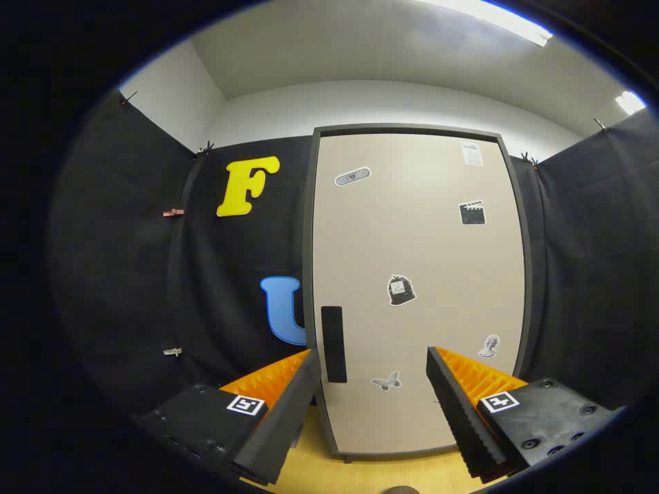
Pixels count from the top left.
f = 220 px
Quick one: depth of point (246, 291)? I need it in centimeters. Use a full sentence. Measured from the camera, point (246, 291) is 75.7 cm away.
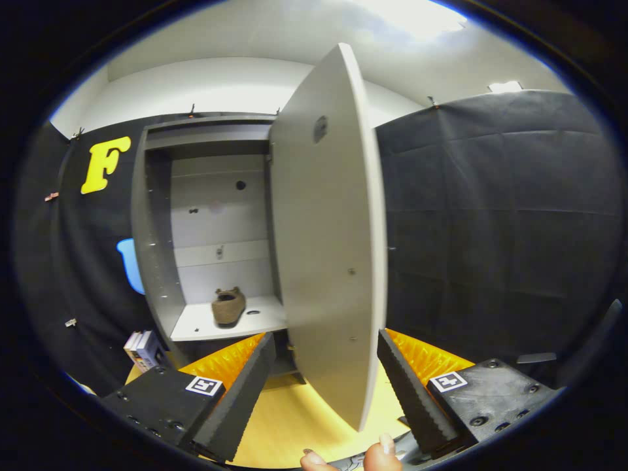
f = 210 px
Quick one: depth of the shoe cabinet near (157, 242)? I need it in centimeters. Use a full sentence. Measured from the camera, the shoe cabinet near (157, 242) is 47.7 cm away.
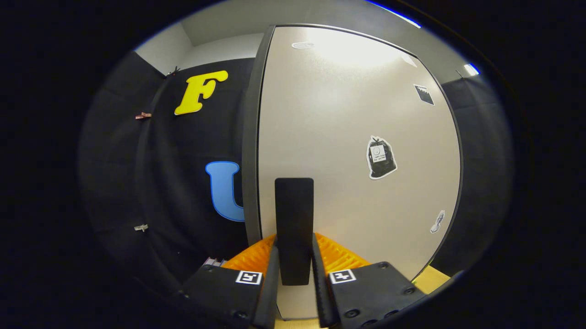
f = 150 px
Quick one: depth of point (234, 209)? I need it in centimeters. Use a full sentence. Measured from the camera, point (234, 209) is 51.8 cm away.
